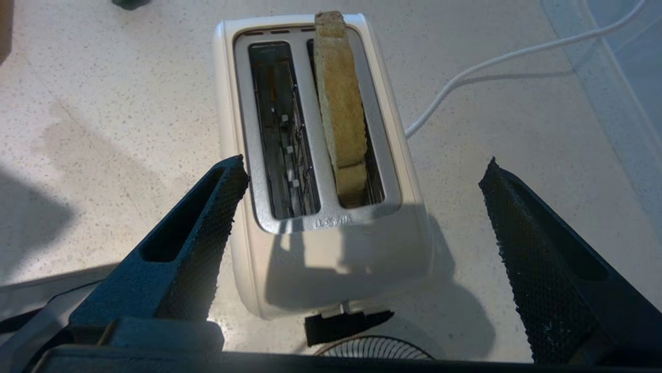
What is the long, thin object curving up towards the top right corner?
A power cord
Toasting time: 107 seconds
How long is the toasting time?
The toasting time is 107 seconds.
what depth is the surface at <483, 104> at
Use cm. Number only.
45.3
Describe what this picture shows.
A two-slot toaster with bread in one slot sits on a speckled countertop, seen from above between the fingers of a gripper.
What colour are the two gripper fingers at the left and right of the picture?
Black
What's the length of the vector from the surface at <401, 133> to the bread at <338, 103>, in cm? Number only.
8.4
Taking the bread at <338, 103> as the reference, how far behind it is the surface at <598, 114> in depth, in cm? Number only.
30.8
